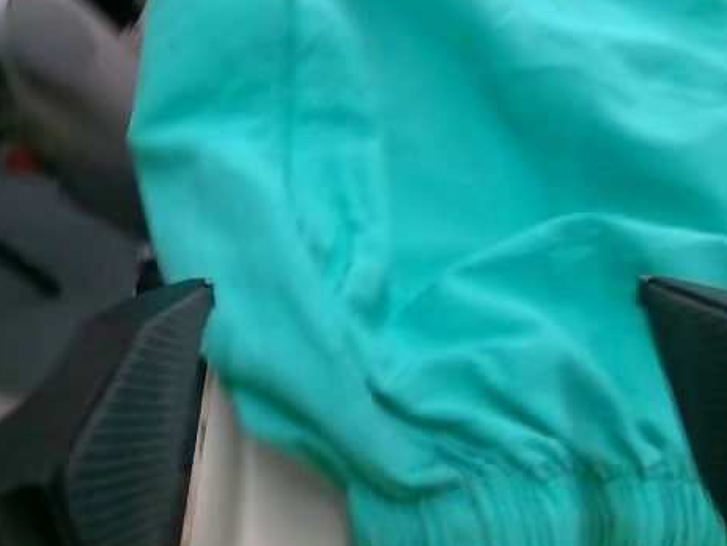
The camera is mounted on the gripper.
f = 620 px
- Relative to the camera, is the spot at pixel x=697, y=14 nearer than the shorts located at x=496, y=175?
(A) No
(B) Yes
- (A) No
